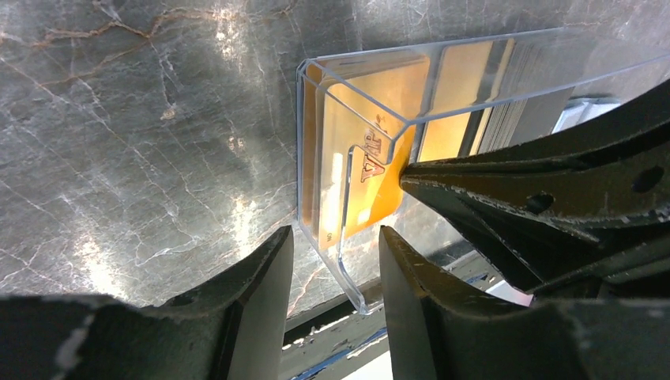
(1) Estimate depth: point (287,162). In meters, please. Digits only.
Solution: 0.160
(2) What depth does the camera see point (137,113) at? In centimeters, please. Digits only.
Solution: 11.3
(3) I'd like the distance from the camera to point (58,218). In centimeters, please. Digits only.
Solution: 11.9
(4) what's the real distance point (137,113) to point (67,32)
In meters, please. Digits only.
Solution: 0.028
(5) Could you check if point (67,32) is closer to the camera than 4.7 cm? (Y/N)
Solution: N
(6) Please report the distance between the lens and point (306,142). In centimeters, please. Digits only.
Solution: 15.3
